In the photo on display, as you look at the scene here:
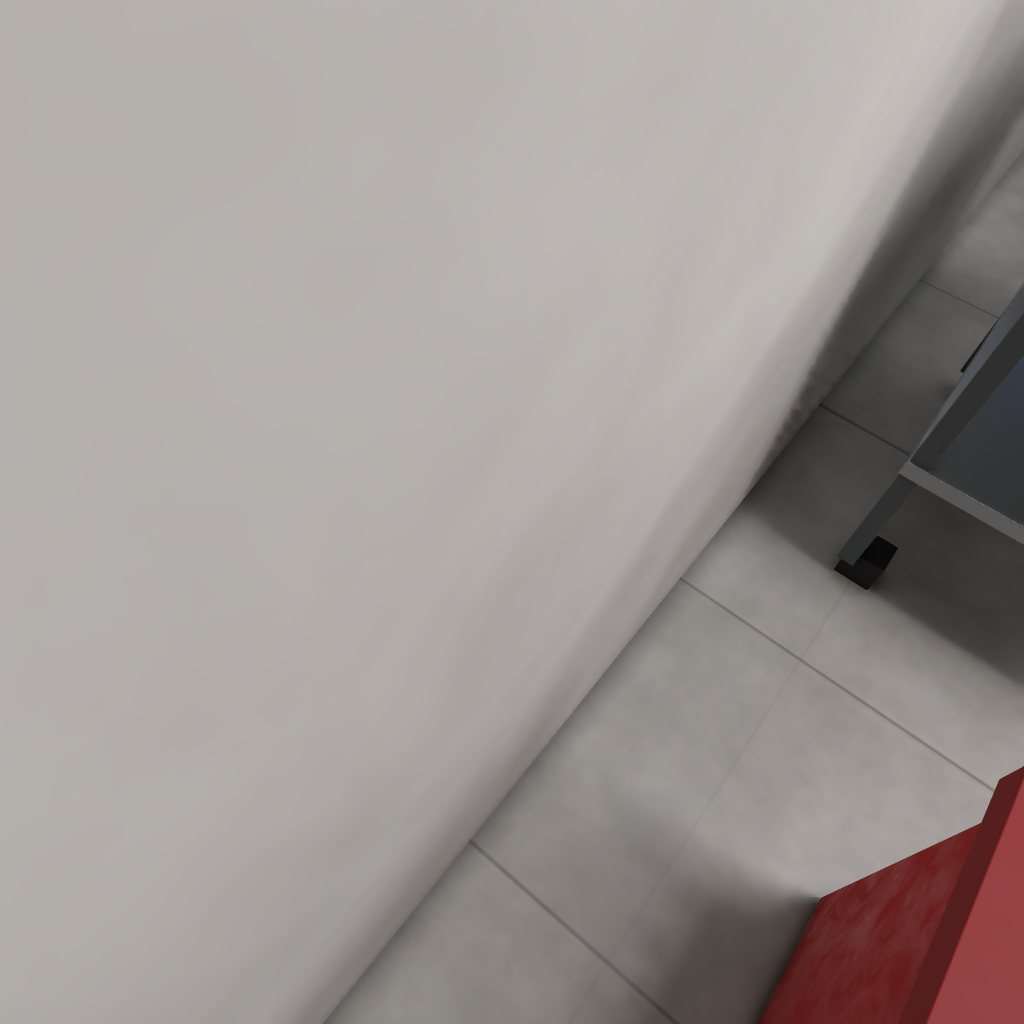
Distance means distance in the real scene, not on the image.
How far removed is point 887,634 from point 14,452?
4.963 ft

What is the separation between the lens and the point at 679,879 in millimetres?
1175

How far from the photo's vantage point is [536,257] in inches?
12.93

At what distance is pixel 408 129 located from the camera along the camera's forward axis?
225 millimetres

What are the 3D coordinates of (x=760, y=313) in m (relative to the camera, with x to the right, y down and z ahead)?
(0.231, -0.185, 0.740)

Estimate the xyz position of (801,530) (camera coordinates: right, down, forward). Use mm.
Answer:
(570, 36, 1567)

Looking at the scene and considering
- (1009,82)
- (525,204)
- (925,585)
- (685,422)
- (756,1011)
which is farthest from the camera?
(925,585)

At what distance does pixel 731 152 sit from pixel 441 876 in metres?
1.041

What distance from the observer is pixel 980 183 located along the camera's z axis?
191.3 centimetres

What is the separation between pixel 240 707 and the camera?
13.49 inches

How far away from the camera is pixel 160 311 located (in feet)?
0.629

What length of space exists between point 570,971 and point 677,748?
36.8 cm

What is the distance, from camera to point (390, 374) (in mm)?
289

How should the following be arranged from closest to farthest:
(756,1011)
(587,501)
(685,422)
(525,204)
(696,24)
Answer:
(525,204), (696,24), (587,501), (685,422), (756,1011)

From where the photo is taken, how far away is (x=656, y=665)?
137.3 cm

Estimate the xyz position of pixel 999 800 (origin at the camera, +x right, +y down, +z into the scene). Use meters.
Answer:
(0.470, 0.278, 0.768)

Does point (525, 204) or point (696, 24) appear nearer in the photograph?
point (525, 204)

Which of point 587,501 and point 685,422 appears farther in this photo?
point 685,422

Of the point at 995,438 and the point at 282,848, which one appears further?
the point at 995,438

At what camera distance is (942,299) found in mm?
2031

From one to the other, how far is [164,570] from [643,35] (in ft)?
0.843

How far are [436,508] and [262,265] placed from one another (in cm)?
19.4

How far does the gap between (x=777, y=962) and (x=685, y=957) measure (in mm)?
131
